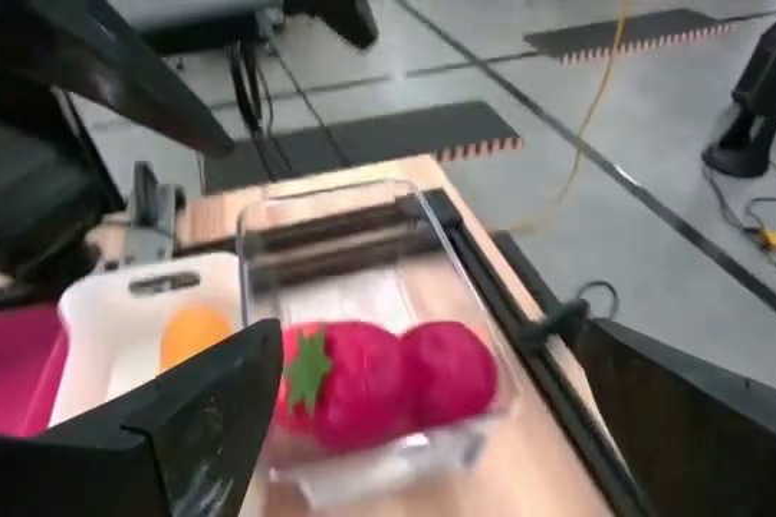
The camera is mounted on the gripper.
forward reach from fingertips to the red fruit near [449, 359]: 13.4 centimetres
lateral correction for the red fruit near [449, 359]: right
